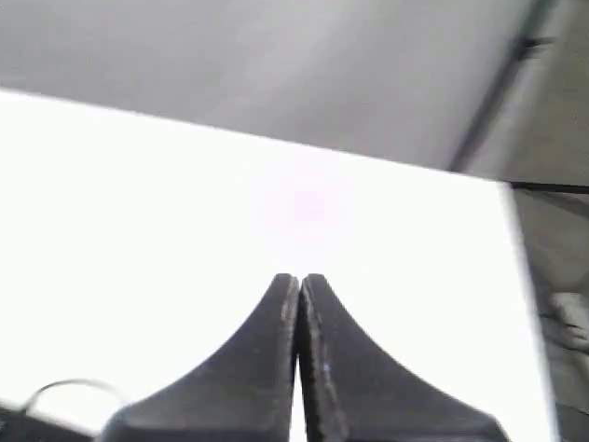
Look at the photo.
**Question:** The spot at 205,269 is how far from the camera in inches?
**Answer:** 18.9

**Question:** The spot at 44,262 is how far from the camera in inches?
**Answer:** 18.7

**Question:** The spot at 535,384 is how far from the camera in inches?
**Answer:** 17.2

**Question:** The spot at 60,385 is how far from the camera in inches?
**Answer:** 16.4

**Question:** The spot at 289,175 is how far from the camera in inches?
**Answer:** 21.6

